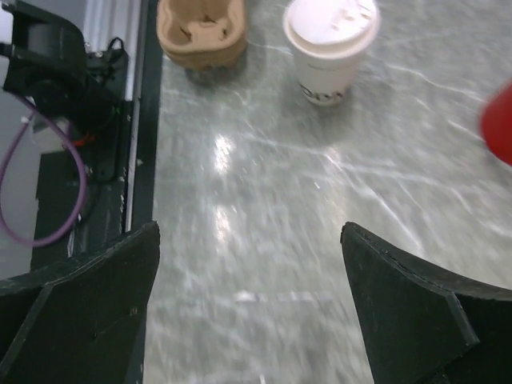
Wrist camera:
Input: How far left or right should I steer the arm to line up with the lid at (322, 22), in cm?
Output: Right: 6.0 cm
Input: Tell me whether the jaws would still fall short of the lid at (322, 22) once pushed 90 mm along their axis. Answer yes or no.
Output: Yes
